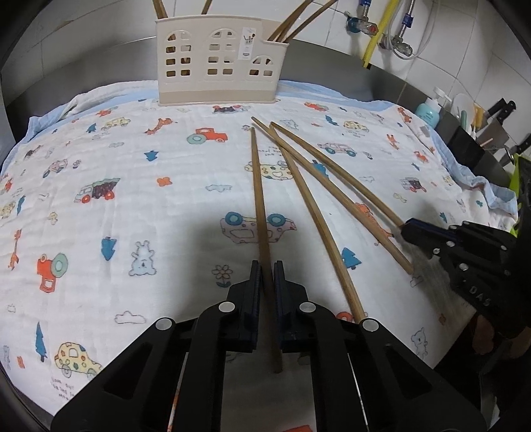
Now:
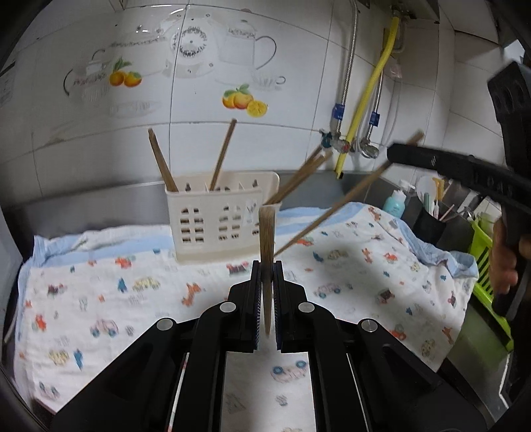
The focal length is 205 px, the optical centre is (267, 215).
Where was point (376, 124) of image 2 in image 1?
[409, 25]
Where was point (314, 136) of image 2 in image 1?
[338, 16]
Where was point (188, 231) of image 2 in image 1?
[174, 63]
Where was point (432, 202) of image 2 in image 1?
[469, 125]
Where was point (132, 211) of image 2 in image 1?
[127, 67]
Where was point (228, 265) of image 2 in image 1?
[215, 106]
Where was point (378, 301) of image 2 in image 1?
[407, 185]
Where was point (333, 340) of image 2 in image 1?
on the gripper
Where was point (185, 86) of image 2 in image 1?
out of view
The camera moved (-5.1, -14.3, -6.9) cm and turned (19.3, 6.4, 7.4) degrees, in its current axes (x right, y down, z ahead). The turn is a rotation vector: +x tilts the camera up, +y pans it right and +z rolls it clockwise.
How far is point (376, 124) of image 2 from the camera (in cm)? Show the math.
In image 1: (409, 25)
Lens distortion: too large to triangulate
Depth ≈ 48.7 cm
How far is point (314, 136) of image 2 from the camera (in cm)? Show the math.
In image 1: (338, 16)
Lens distortion: too large to triangulate
Depth ≈ 49.0 cm
